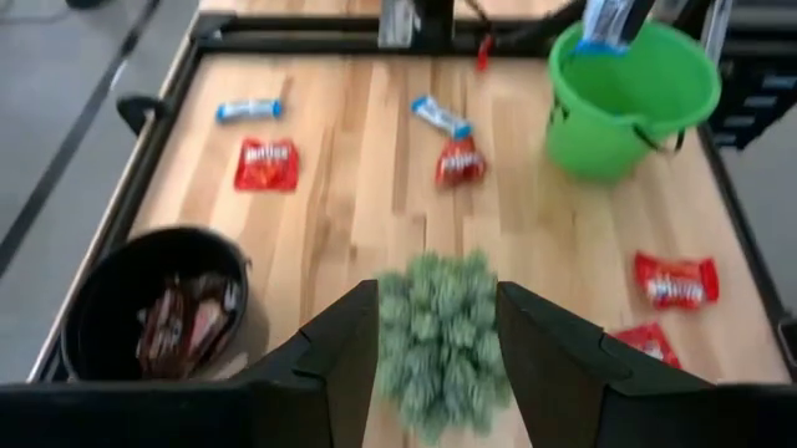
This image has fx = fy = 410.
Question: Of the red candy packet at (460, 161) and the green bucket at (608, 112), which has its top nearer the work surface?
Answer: The red candy packet.

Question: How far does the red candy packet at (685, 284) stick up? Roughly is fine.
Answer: 2 centimeters.

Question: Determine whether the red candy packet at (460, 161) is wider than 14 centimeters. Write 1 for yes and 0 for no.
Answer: 0

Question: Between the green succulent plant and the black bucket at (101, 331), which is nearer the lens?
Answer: The green succulent plant.

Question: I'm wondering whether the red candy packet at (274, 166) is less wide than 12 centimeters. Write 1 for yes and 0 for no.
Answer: 1

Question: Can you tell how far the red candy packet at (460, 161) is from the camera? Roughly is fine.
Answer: 49 centimeters.

